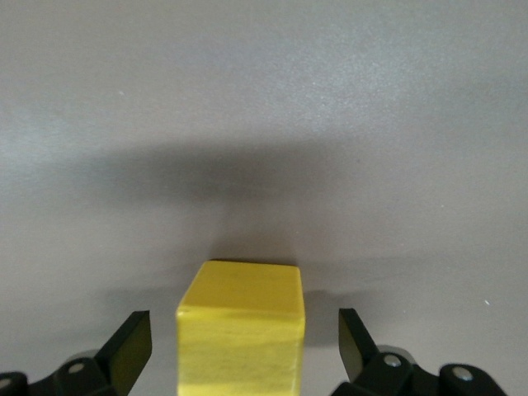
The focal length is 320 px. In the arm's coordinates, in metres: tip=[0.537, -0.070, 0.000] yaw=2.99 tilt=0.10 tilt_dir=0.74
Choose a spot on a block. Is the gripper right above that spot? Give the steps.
Block: at (240, 334)
Where the gripper would land: (245, 315)
Gap right in the picture ~ 0.003 m
Gap up in the picture ~ 0.013 m, after correcting for the viewing angle (in raw pixels, the point is below the landing spot)
Picture right, in the arm's axes = (cos(yaw), sin(yaw)) = (cos(2.99), sin(2.99)) = (-0.989, 0.151)
Picture up, in the arm's axes = (-sin(yaw), cos(yaw)) = (-0.151, -0.989)
Move = gap right * picture right + gap up * picture up = 0.003 * (-0.989, 0.151) + 0.013 * (-0.151, -0.989) = (-0.005, -0.012) m
New position = tip + move = (0.537, -0.070) + (-0.005, -0.012) = (0.532, -0.082) m
Distance to move = sqrt((-0.005)**2 + (-0.012)**2) = 0.013 m
Lined up (within 0.02 m)? 0.013 < 0.02, so yes
